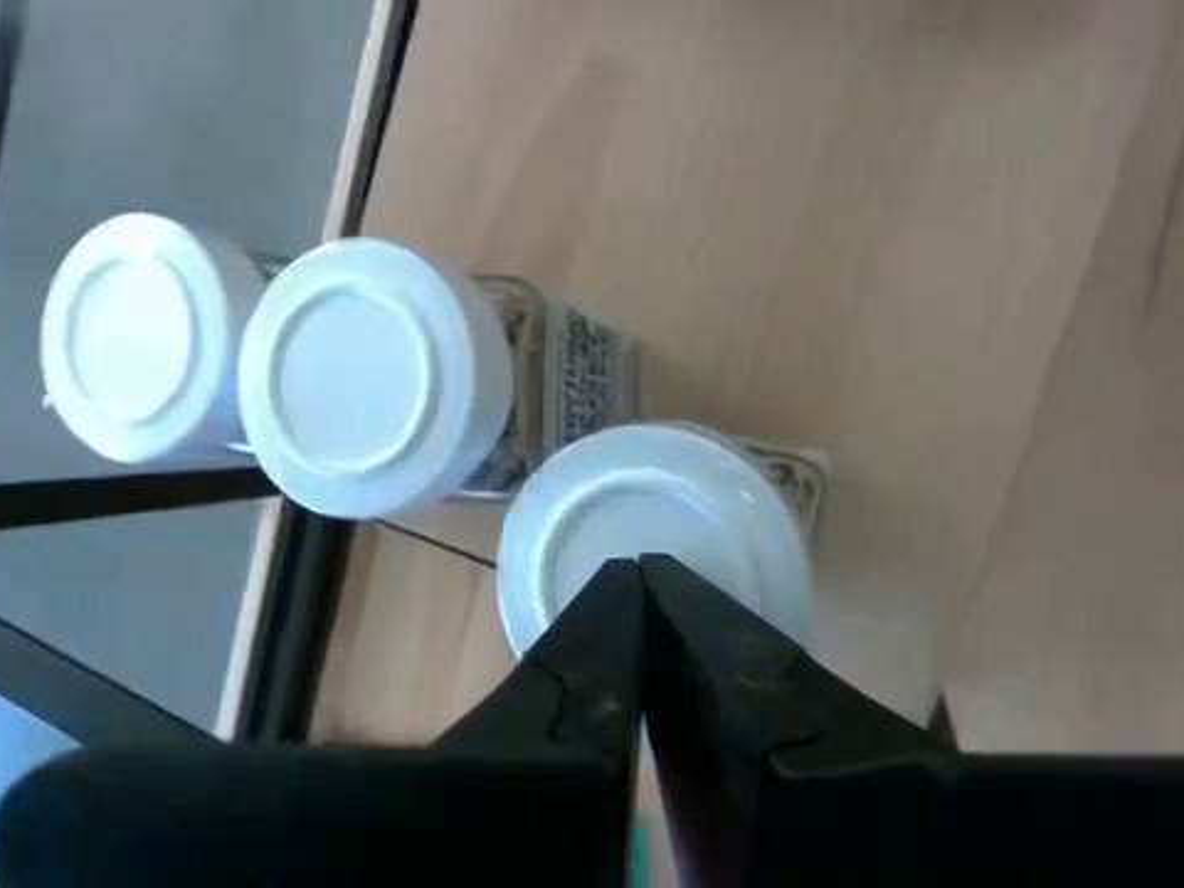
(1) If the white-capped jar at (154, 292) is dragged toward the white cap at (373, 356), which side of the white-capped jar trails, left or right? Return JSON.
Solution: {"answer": "left"}
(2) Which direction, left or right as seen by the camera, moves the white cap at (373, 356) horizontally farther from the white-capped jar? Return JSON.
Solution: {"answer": "right"}
